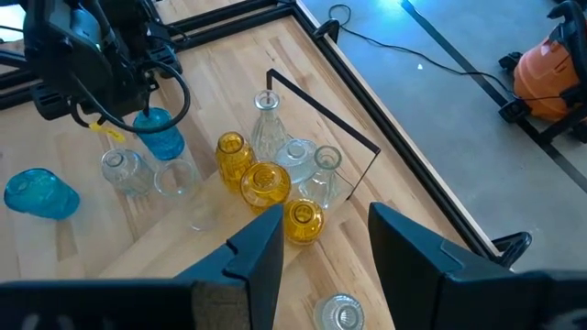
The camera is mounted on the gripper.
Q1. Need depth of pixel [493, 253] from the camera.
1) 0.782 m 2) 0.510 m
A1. 2)

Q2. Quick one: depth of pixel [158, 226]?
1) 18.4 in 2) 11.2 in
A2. 1)

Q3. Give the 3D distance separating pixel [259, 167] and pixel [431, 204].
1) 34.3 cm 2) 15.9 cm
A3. 1)

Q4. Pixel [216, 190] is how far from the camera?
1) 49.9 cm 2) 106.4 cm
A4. 1)

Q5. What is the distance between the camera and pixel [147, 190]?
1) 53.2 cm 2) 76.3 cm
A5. 1)

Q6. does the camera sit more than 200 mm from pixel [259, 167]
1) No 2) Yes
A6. 2)

